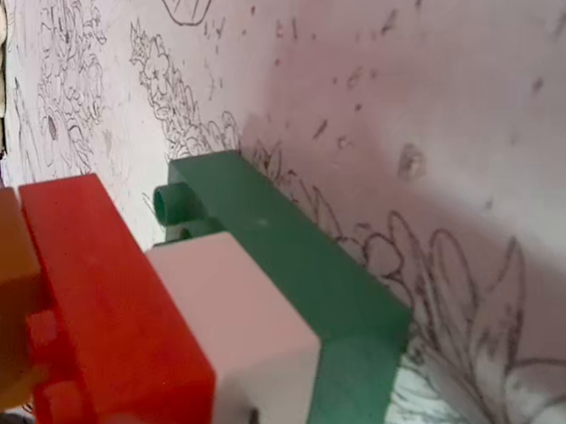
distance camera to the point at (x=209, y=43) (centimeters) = 15.5
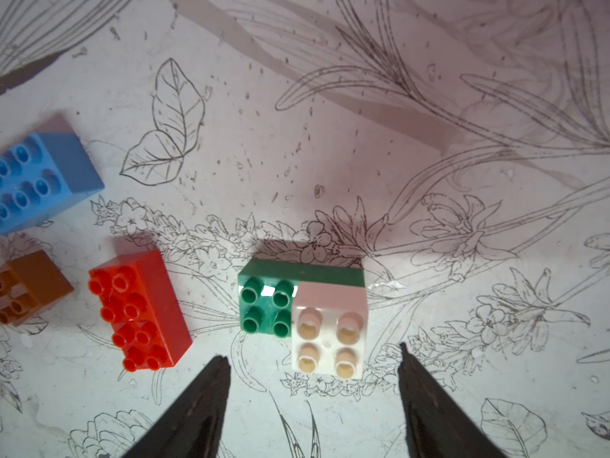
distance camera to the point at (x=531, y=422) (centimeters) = 14.8
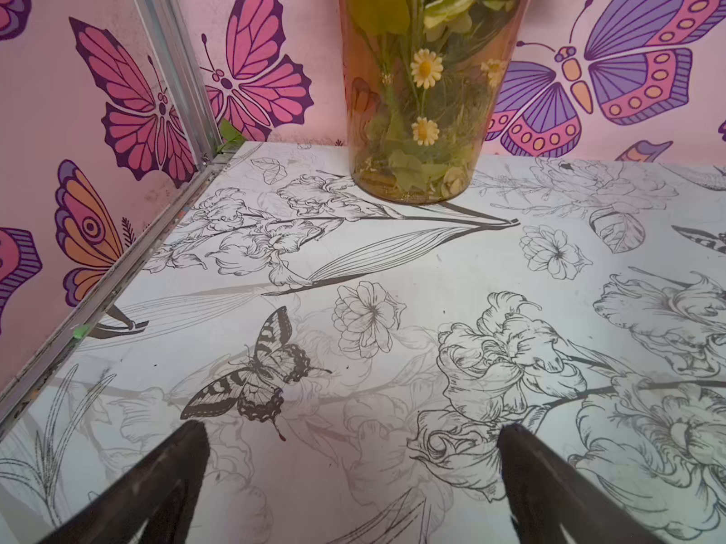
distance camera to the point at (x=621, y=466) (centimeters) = 16.8
